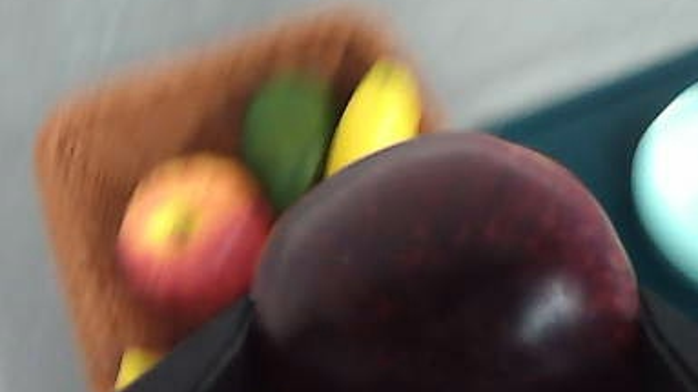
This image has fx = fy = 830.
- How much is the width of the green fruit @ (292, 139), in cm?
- 4.4 cm
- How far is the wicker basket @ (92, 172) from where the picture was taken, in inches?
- 16.9 in
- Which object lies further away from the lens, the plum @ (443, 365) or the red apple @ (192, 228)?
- the red apple
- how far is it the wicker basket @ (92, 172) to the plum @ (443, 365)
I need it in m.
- 0.385 m
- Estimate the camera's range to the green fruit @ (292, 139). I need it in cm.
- 42.4 cm
